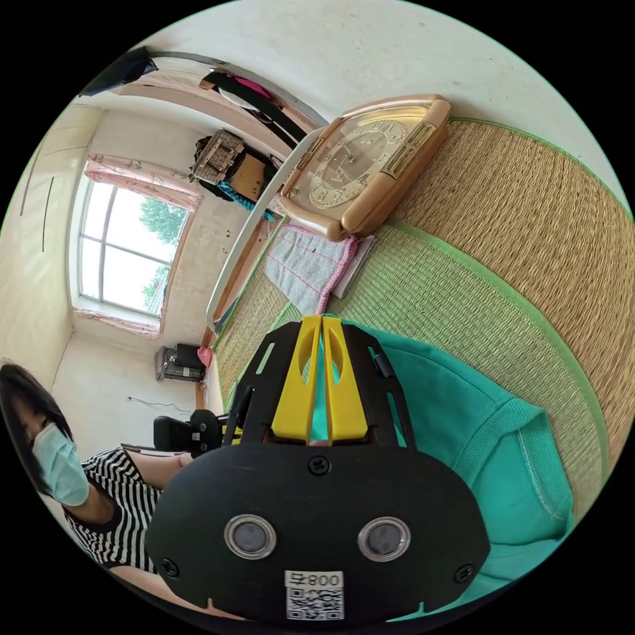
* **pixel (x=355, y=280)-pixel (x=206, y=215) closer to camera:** pixel (x=355, y=280)
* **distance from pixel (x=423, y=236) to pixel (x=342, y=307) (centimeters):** 17
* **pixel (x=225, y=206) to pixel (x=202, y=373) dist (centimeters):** 325
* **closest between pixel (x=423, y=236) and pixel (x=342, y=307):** pixel (x=423, y=236)
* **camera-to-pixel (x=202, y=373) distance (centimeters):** 344
